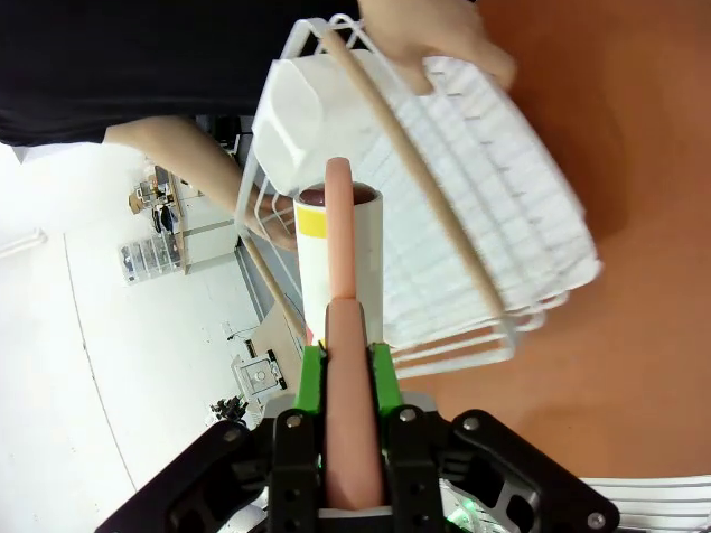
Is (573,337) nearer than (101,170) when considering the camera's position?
Yes

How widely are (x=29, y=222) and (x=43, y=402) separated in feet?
7.66

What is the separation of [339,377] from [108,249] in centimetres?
572.5

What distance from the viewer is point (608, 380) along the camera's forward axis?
37.9cm

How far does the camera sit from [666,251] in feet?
0.97

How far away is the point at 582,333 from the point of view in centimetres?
40.2

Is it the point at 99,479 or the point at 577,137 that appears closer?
the point at 577,137

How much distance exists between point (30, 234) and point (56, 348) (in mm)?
1579

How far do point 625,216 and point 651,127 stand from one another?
91 millimetres

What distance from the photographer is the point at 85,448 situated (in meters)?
3.90

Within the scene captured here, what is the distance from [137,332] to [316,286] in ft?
17.48

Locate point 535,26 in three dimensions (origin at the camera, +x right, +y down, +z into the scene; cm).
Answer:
(18.8, -25.2, 34.5)

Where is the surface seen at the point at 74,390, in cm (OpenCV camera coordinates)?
(-351.8, 153.0, 406.7)

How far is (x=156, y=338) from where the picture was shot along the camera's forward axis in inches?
186.41

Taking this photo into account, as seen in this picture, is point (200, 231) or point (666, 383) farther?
point (200, 231)

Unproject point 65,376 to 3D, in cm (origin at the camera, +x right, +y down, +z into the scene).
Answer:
(-364.5, 136.7, 406.0)

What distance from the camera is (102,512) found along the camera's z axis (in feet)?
12.10

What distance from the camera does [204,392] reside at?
4.78 metres

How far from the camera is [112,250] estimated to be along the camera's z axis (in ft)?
15.76

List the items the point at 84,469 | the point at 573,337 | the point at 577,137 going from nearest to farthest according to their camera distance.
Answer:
the point at 577,137 → the point at 573,337 → the point at 84,469

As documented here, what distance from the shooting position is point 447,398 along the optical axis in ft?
2.20

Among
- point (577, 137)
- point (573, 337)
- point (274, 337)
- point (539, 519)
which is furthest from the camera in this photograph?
point (274, 337)

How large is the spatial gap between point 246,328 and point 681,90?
17.801ft
